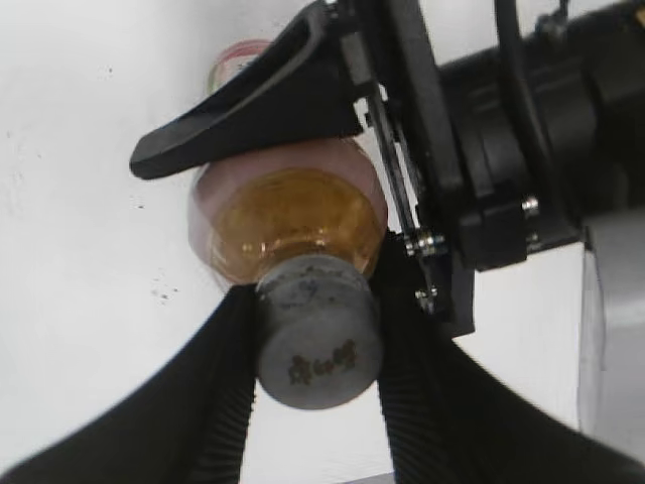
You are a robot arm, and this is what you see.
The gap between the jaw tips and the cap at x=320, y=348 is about 0.019 m.
